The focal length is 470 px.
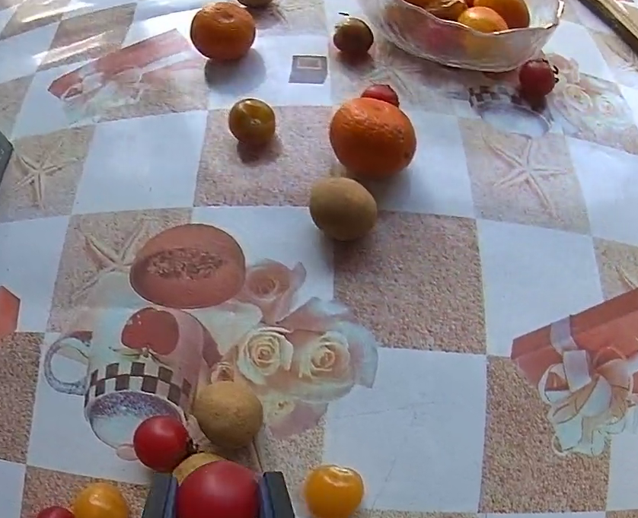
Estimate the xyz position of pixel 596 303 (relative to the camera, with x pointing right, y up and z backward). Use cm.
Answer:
(13.2, -1.2, -19.4)

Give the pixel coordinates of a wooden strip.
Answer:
(627, 30)

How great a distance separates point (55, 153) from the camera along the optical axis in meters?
0.235

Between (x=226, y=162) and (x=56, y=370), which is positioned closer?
(x=56, y=370)

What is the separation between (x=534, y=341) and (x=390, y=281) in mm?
68

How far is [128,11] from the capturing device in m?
0.290

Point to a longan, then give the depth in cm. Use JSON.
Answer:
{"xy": [342, 208], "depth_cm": 18.7}

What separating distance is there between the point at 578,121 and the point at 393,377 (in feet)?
0.637

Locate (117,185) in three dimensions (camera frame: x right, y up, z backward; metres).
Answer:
(-0.099, 0.041, -0.222)

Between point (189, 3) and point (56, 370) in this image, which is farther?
point (189, 3)

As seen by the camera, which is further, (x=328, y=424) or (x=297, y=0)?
(x=297, y=0)

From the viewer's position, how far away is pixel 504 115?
0.239 m

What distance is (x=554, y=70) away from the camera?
234 millimetres

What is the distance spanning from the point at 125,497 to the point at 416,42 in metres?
0.261

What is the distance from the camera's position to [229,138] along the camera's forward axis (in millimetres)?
231

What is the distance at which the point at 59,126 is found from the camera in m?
0.244

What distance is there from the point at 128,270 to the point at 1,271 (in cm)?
7.7

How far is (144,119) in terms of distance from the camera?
0.788 feet

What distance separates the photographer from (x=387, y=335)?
18.7 centimetres
